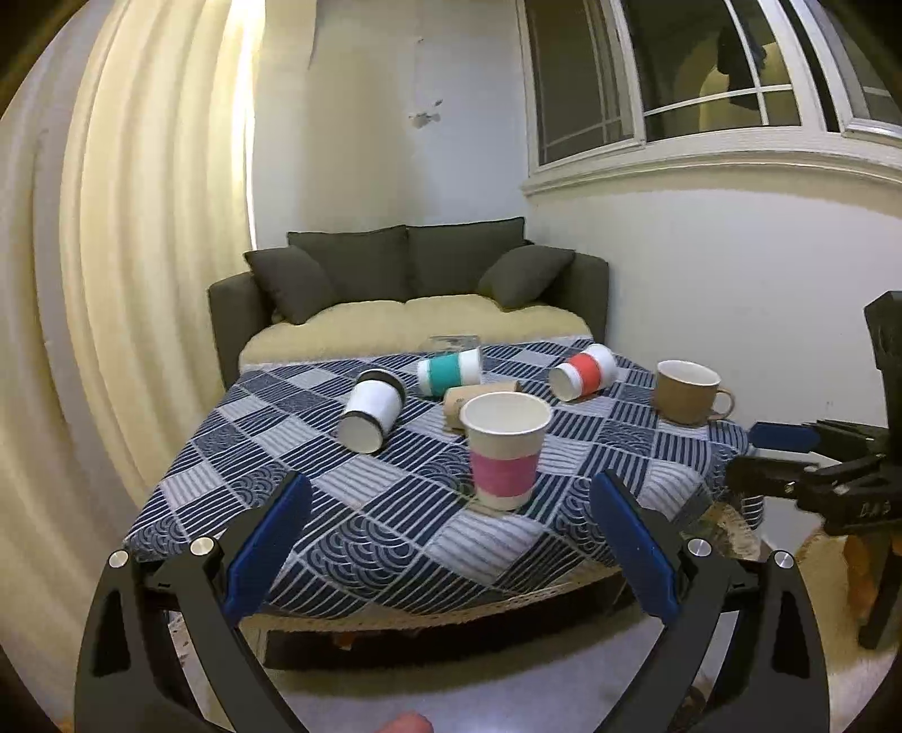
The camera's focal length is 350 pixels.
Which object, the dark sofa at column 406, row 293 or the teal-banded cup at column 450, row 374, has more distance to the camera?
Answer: the dark sofa
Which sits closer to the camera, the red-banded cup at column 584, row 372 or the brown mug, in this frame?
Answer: the brown mug
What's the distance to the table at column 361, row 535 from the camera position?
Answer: 10.6 inches
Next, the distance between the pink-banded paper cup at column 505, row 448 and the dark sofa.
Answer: 51.9 inches
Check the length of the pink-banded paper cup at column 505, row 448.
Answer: 4.2 inches
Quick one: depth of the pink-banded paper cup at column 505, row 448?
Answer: 10.3 inches
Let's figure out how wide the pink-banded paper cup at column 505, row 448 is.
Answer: 2.4 inches
